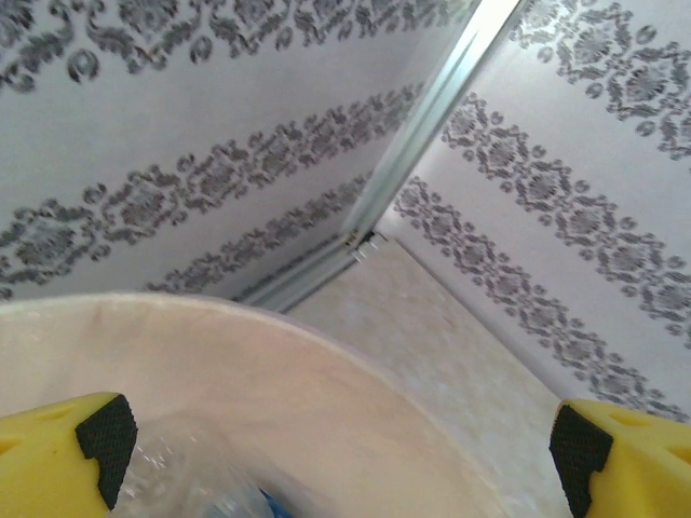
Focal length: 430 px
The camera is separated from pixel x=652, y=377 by 49.9 centimeters.
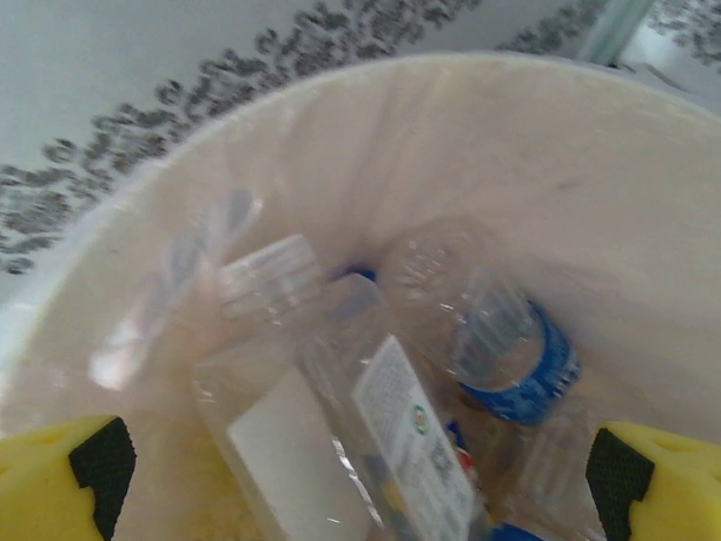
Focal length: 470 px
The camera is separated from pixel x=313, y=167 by 18.7 centimeters.
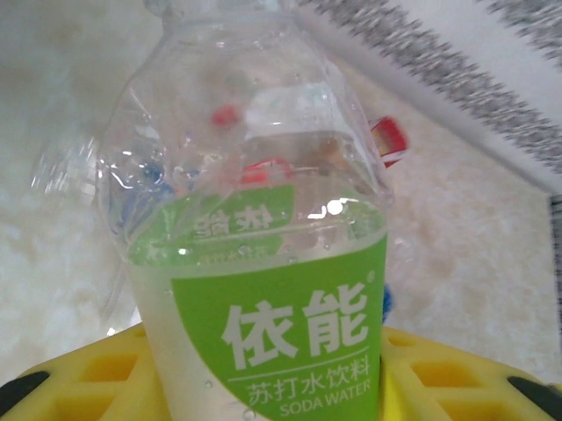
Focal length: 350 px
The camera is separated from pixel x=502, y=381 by 6.1 centimeters.
